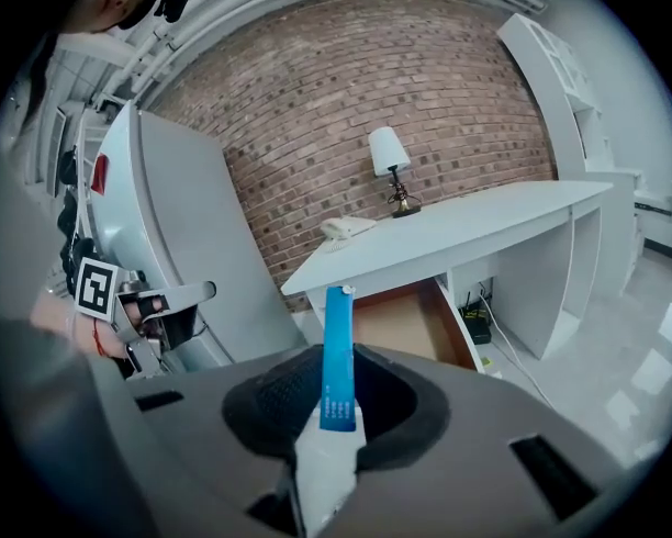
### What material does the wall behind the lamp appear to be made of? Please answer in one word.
Brick

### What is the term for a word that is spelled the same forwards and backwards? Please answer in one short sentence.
Such a word is called a palindrome.

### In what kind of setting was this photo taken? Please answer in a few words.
An indoor room with white furniture.

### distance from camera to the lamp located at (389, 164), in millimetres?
577 millimetres

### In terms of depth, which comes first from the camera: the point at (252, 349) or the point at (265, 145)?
The point at (252, 349)

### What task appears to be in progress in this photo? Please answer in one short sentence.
A gripper is holding a blue object near an open drawer, possibly to place it inside or after taking it out.

